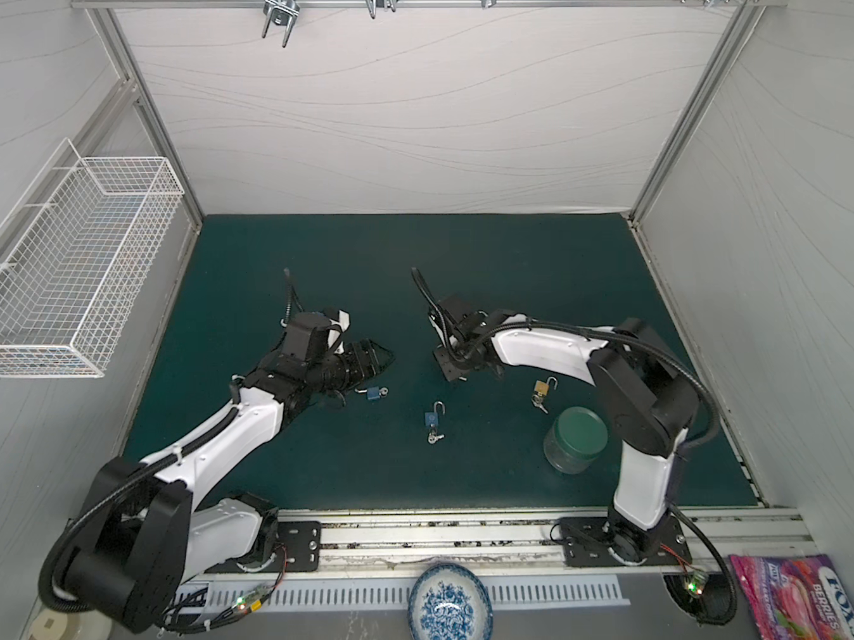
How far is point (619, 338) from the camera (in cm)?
55.3
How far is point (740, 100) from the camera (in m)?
0.915
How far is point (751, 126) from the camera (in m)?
0.889
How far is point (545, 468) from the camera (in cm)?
83.8
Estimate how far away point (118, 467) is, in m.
0.438
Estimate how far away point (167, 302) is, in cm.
111.9
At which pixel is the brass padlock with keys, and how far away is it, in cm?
(541, 388), 92.6 cm
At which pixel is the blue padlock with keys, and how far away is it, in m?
(431, 419), 0.883 m
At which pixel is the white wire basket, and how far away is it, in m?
(52, 290), 0.694 m
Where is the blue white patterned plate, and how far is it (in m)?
(449, 604), 0.695 m
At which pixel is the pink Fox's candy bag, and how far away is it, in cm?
(793, 599), 69.2 cm
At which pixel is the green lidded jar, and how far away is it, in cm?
(578, 433), 76.9 cm
